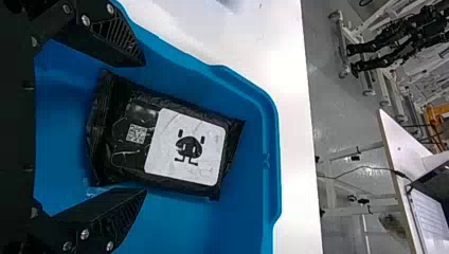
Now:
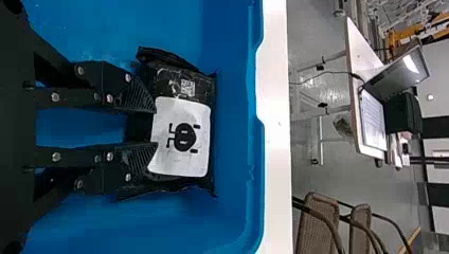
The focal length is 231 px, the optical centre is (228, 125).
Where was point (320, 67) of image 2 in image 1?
[355, 157]
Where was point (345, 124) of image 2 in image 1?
[395, 222]
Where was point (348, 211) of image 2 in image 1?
out of view
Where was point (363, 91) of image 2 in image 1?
[413, 191]
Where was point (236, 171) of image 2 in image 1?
out of view
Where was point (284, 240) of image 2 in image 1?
out of view
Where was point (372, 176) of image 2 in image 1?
out of view
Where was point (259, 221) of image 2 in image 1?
out of view
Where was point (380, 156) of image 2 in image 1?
out of view
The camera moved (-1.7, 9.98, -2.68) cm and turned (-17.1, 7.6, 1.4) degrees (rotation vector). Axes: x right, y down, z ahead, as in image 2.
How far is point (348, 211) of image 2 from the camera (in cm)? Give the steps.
Same point in image 1: out of view, so can't triangulate
Estimated depth ≈ 259.1 cm
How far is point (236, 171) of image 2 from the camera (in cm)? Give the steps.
Same point in image 1: out of view, so can't triangulate
Estimated depth ≈ 21.7 cm
